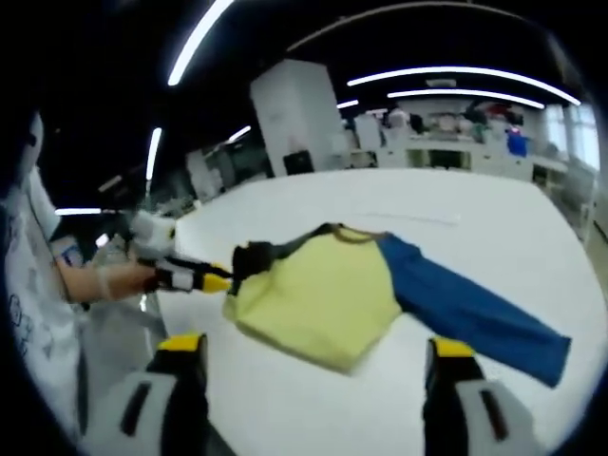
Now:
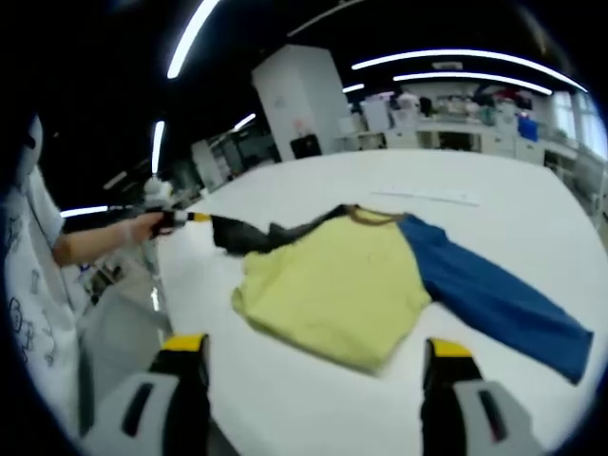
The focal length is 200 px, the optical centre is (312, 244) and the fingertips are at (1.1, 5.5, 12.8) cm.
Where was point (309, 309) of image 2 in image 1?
[293, 317]
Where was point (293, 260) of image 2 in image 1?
[280, 274]
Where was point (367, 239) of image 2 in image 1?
[348, 256]
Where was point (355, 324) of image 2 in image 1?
[332, 330]
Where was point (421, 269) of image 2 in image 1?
[395, 283]
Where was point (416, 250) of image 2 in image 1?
[392, 266]
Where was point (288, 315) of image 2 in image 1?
[275, 322]
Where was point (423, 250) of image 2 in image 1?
[398, 266]
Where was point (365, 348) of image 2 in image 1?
[340, 350]
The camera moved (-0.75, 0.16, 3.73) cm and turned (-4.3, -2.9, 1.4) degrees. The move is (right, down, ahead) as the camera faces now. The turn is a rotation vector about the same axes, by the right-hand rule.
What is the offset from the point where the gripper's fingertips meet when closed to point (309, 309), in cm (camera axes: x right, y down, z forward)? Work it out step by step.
Same point in image 1: (293, 317)
Lens distortion: small
Without the rotation = (293, 317) rotated by (4.3, 2.9, -1.4) degrees = (305, 301)
Shift in y = 301 − 309 = -8 px, too small to triangulate
Depth ≈ 25.6 cm
Right of the camera ≈ -0.5 cm
Down from the camera ≈ 8.6 cm
From the fingertips = (right, down, depth) − fingertips = (-0.5, 8.6, 25.6) − (1.1, 5.5, 12.8) = (-1.6, 3.1, 12.8) cm
Would closing now pinch that exact spot? no
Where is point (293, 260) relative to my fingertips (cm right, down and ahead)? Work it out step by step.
Same point in image 1: (280, 274)
Lens distortion: small
Without the rotation = (280, 274) rotated by (4.3, 2.9, -1.4) degrees = (291, 259)
Shift in x = 291 − 293 = -2 px, too small to triangulate
Depth ≈ 35.7 cm
Right of the camera = (x − centre x) × depth ÷ focal length = (293 − 312) × 35.7 ÷ 200 = -3.4 cm
Down from the camera = (y − centre y) × depth ÷ focal length = (260 − 244) × 35.7 ÷ 200 = 2.9 cm
From the fingertips = (right, down, depth) − fingertips = (-3.4, 2.9, 35.7) − (1.1, 5.5, 12.8) = (-4.5, -2.6, 22.9) cm
Would closing now pinch that exact spot? no
